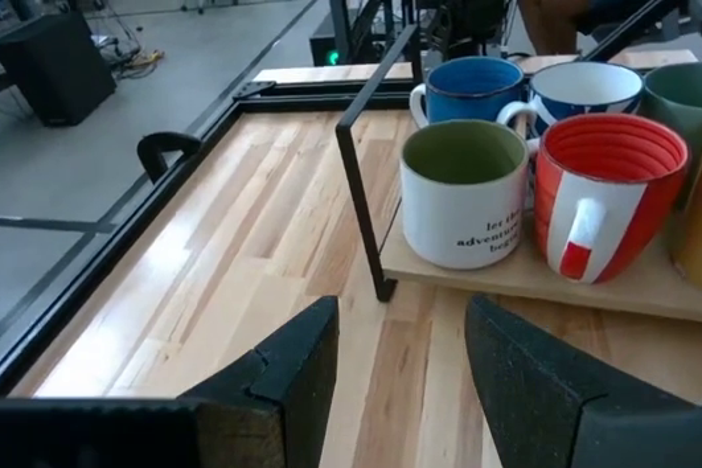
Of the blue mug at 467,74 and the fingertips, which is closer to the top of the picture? the blue mug at 467,74
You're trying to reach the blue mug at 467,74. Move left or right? right
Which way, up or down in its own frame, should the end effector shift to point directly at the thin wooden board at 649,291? down
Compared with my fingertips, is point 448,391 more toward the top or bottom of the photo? bottom
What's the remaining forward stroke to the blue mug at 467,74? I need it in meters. approx. 0.332 m
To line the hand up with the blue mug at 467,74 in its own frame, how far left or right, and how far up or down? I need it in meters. right by 0.081 m, up by 0.066 m
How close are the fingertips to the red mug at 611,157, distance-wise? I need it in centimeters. approx. 27.0 cm
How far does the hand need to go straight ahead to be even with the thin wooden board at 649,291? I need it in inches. approx. 7.5 in
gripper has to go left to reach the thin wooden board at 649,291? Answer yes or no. no
